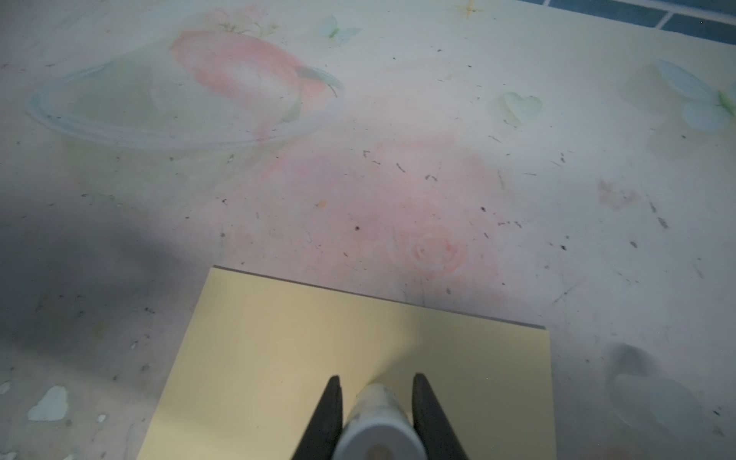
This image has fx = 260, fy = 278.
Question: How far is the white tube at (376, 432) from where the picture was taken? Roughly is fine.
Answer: About 7 cm

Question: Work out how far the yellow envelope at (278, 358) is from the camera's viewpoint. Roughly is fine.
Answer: About 16 cm

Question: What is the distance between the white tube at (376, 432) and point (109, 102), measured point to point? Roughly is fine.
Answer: About 33 cm

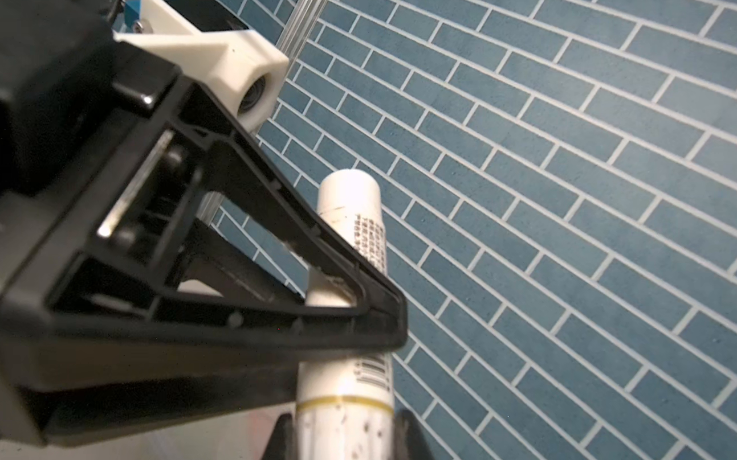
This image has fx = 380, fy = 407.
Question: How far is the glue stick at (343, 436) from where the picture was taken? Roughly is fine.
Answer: About 9 cm

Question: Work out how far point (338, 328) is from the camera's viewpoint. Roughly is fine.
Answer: About 9 cm

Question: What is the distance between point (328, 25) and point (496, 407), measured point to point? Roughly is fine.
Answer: About 67 cm

